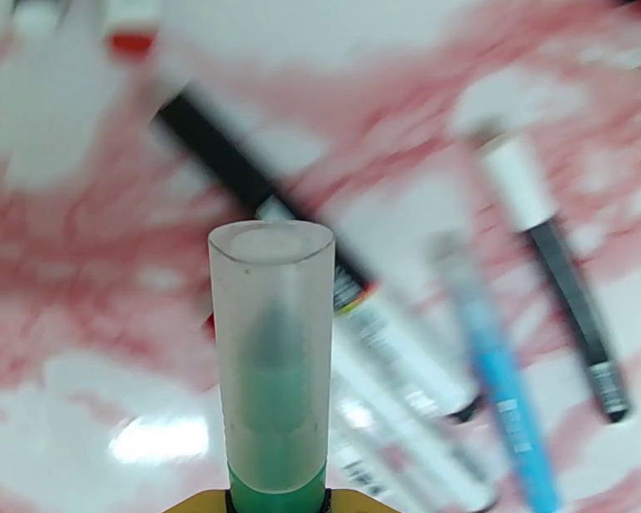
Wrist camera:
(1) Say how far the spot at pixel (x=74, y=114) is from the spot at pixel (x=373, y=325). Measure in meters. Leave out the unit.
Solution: 0.112
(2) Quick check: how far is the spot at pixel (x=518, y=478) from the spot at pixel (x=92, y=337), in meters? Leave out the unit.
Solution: 0.180
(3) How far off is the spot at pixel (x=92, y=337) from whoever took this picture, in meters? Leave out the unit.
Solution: 0.164
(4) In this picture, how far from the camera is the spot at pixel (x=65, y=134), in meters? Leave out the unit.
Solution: 0.154
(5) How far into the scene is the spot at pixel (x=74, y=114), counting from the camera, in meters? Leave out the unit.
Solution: 0.154
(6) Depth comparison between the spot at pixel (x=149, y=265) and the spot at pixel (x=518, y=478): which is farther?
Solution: spot at pixel (x=518, y=478)
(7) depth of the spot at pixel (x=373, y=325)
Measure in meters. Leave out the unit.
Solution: 0.171
